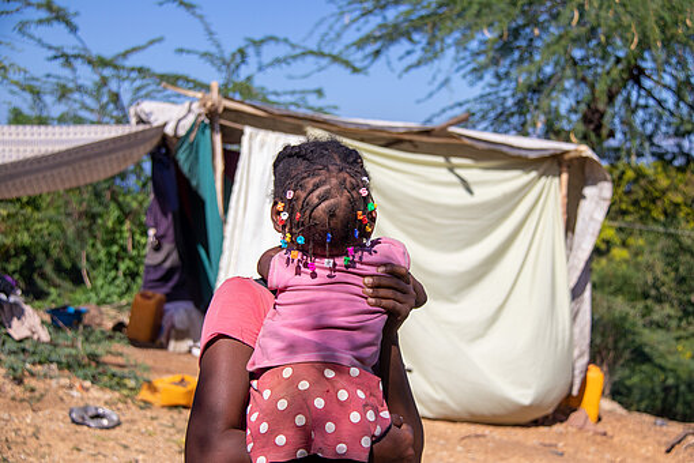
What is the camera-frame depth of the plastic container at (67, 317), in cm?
637.5
